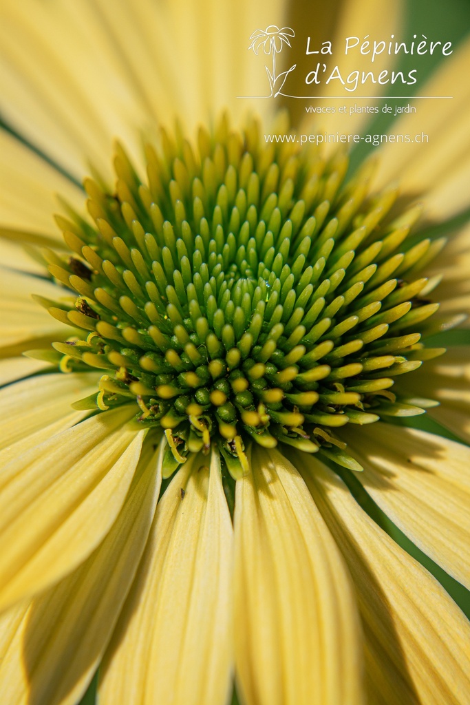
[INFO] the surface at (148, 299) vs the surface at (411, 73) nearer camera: surface at (148, 299)
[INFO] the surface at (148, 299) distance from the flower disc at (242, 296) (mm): 8
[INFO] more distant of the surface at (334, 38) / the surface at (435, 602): surface at (334, 38)
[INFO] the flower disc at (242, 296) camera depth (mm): 78
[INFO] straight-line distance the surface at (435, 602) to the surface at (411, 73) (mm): 58
